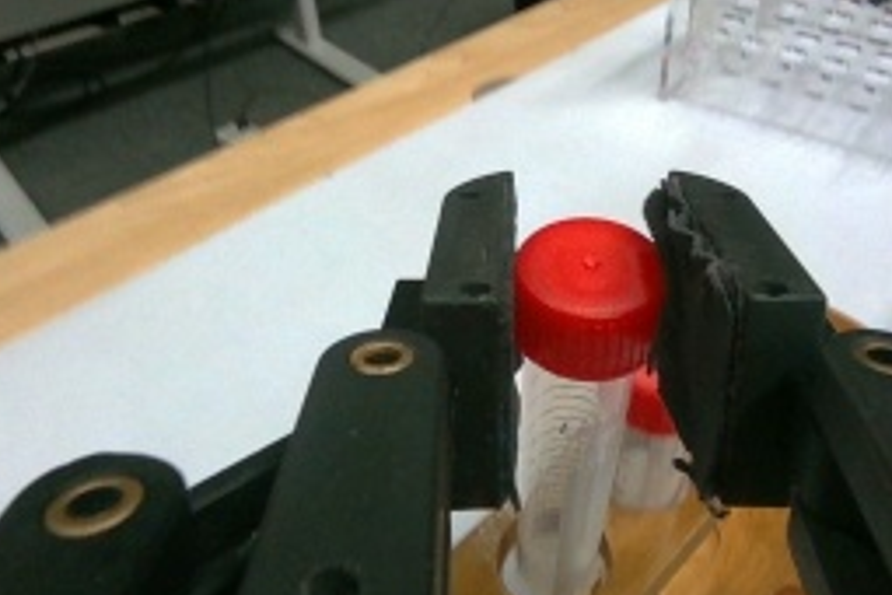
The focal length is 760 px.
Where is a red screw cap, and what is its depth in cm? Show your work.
Location: (585, 292)
Edges: (589, 218), (589, 379)
Size in the image = 379 - 218 = 161 px
Actual size ≈ 1.9 cm
Distance from the camera = focal length × actual size / size in the image = 760 × 1.9 / 161 = 9.0 cm
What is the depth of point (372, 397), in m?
0.063
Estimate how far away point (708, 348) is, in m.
0.079
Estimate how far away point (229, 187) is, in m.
0.437
